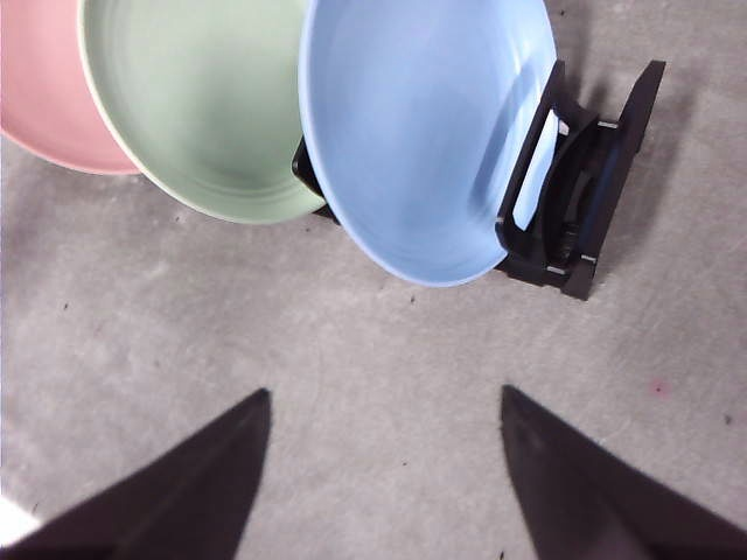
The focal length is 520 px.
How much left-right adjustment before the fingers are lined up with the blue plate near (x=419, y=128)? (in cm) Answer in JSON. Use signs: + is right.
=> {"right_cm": 2.0}
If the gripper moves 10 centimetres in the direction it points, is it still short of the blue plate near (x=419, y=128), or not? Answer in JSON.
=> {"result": true}
